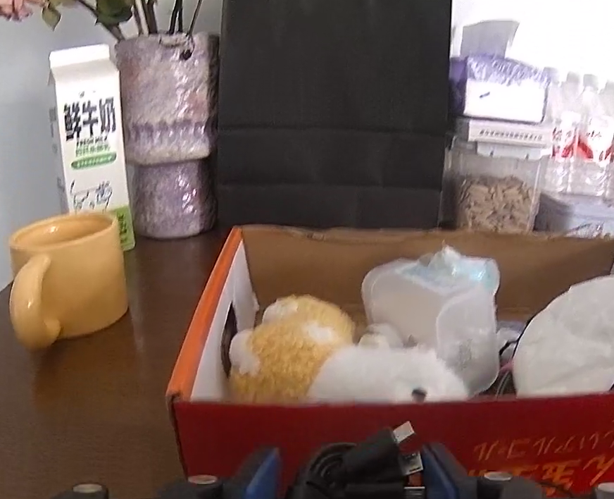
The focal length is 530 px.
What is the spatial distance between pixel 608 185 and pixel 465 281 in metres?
0.491

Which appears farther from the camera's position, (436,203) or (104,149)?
(436,203)

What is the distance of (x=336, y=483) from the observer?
136 millimetres

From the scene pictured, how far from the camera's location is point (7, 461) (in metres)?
0.244

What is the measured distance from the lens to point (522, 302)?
41.5cm

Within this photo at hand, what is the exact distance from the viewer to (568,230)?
0.567 meters

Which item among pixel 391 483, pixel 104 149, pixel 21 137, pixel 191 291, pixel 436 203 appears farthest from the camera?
pixel 21 137

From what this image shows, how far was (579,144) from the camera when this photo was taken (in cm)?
62.3

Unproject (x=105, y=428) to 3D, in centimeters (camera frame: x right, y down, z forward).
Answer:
(-11.9, 10.0, 27.8)

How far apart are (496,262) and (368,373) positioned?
212 mm

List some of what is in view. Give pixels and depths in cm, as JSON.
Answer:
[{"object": "fuzzy yellow plush toy", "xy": [294, 345], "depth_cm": 24.8}, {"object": "dark wood counter", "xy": [3, 419], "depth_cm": 28.0}, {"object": "red cardboard box", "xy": [565, 448], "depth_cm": 19.2}]

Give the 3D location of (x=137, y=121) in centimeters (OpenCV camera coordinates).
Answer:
(-19.0, -14.7, 56.0)

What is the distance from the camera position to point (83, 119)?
1.692 feet

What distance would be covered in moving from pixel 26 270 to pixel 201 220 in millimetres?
310

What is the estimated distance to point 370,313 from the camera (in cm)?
31.8

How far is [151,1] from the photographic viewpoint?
51.5 cm

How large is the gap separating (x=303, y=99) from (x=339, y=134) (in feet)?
0.182
